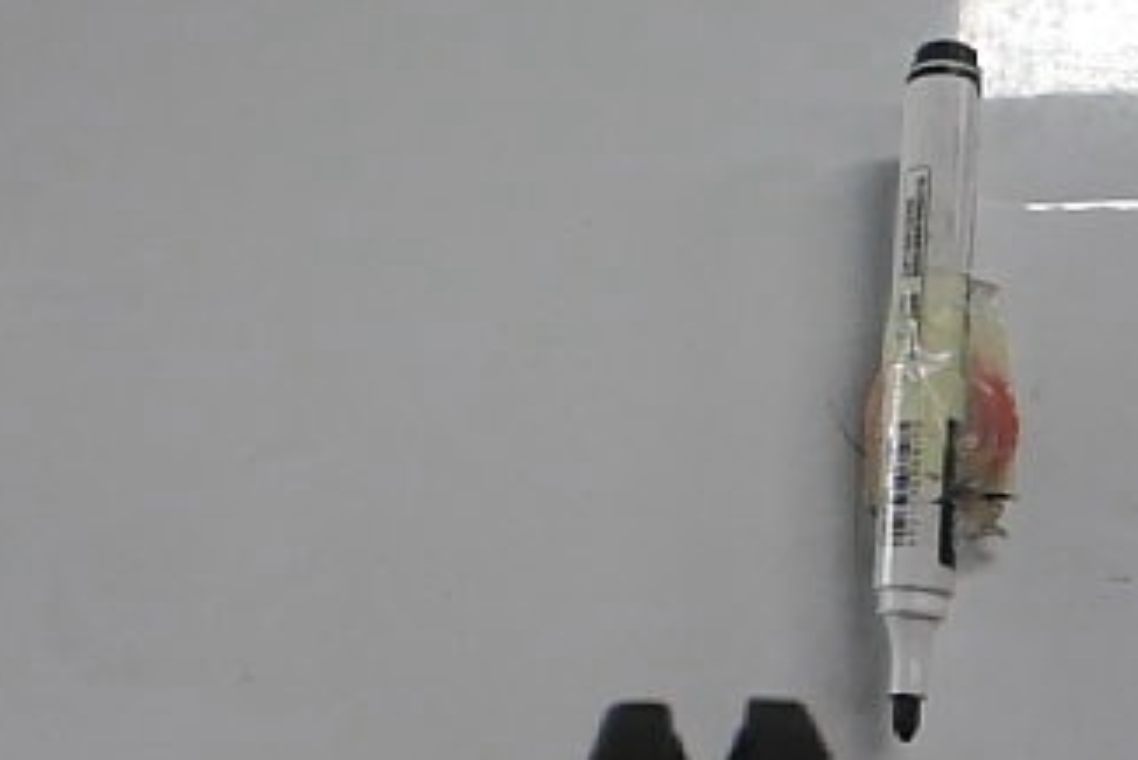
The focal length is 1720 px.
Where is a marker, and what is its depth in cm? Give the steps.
Location: (926, 334)
Edge pixels: (900, 740), (944, 41)
Size in the image = √((944 - 900)² + (740 - 41)²) = 700 px
Real size ≈ 14.1 cm
Depth = focal length × real size / size in the image = 1720 × 14.1 / 700 = 34.6 cm
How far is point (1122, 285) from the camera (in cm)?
35.7
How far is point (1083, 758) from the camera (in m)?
0.322
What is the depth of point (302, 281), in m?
0.364
